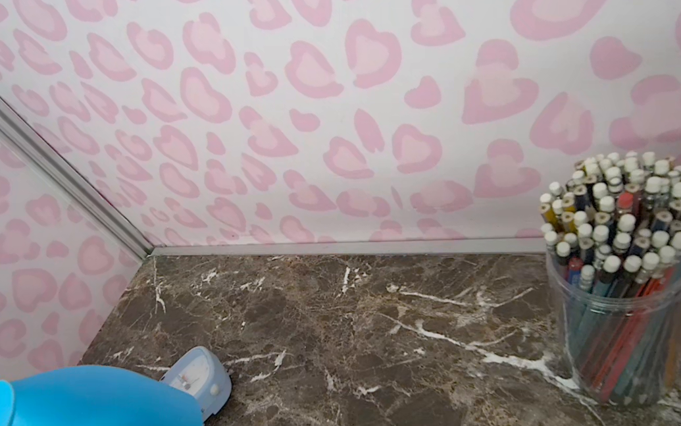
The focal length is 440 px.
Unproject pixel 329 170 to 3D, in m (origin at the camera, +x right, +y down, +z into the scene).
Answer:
(-0.014, -0.048, 0.566)

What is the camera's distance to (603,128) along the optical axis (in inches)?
16.07

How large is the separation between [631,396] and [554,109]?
23.3cm

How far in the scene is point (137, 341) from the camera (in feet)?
2.28

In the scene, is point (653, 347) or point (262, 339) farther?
point (262, 339)

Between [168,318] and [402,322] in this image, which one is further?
[168,318]

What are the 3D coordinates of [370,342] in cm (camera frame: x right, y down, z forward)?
(3.4, 14.1, 50.4)

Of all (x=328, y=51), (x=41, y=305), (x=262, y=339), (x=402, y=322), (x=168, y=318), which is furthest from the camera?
(x=41, y=305)

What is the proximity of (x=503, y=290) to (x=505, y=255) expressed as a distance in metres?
0.04

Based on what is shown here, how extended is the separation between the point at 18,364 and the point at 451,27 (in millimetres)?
816

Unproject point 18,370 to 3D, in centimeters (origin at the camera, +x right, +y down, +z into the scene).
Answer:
(-55.1, 25.2, 71.3)

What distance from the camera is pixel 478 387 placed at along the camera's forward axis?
1.373ft

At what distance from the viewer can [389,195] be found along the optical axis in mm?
559

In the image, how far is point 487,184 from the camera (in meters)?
0.49

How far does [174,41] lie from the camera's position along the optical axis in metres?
0.51

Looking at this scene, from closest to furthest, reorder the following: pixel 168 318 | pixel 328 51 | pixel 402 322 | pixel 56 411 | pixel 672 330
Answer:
pixel 56 411, pixel 672 330, pixel 328 51, pixel 402 322, pixel 168 318

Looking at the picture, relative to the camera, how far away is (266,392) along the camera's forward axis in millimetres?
519

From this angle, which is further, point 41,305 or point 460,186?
point 41,305

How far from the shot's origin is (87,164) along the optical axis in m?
0.76

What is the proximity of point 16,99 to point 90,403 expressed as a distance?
2.064ft

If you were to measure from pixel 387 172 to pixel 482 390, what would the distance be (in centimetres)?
24.9

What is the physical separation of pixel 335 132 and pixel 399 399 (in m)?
0.28

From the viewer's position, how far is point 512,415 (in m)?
0.39
